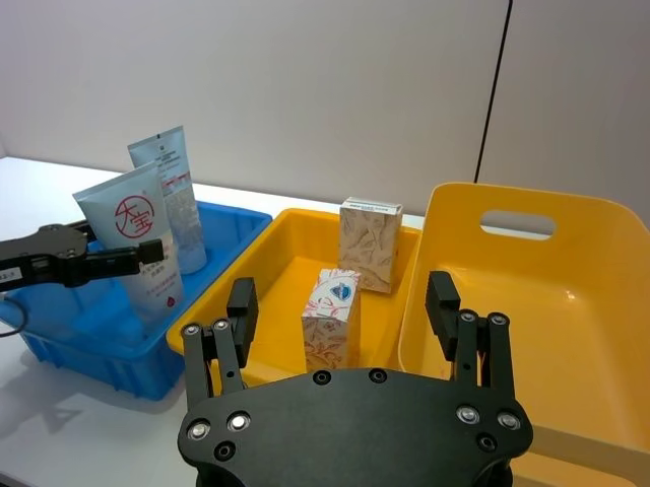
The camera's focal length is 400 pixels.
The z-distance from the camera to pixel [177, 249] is 17 inches.
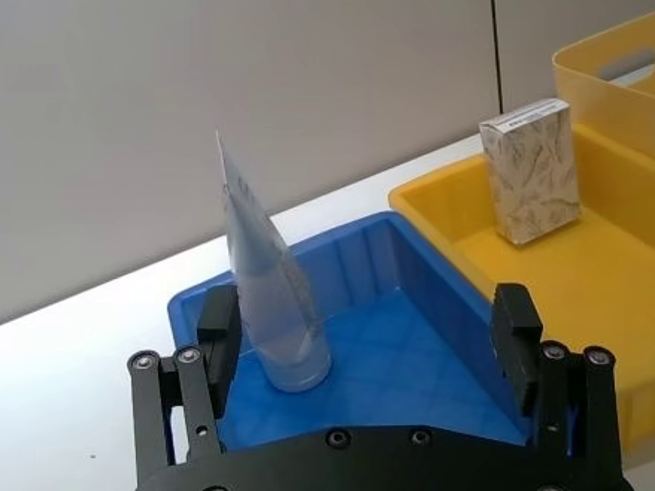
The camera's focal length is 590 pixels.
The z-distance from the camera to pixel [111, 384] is 16 inches.
